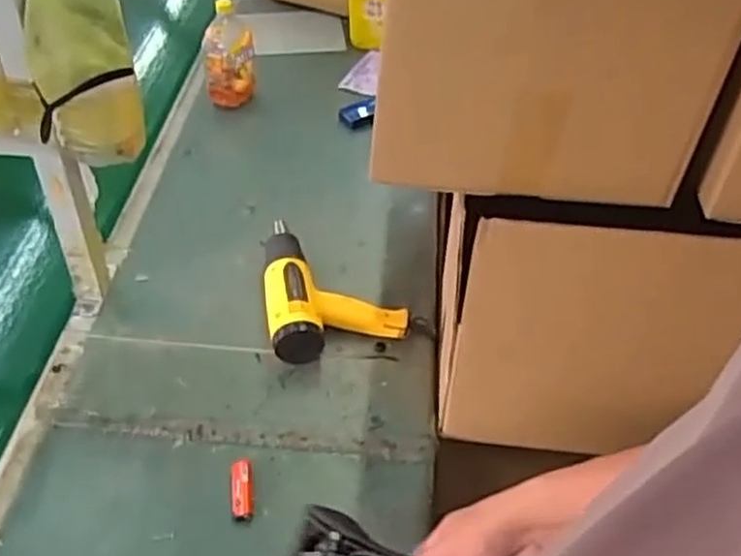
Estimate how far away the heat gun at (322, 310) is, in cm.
110.0
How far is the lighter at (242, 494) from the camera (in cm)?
89.1
